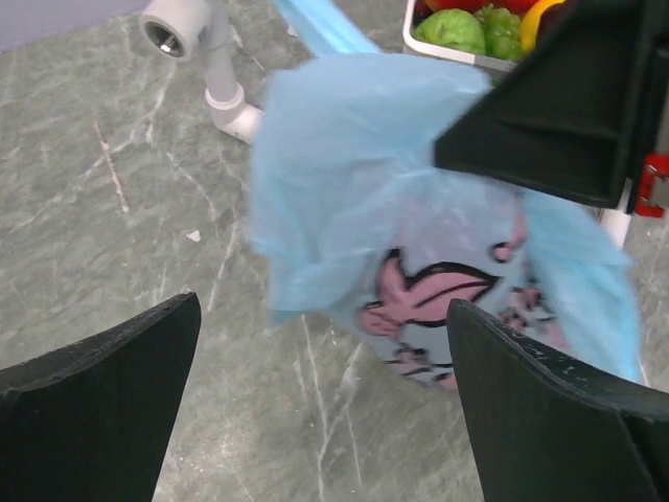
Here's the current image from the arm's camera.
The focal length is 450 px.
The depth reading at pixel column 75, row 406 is 8.2 centimetres.
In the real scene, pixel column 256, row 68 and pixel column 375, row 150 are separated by 31.5 centimetres, point to point.
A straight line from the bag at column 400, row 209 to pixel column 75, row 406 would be 15.7 centimetres long.
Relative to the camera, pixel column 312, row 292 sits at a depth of 23.6 centimetres.
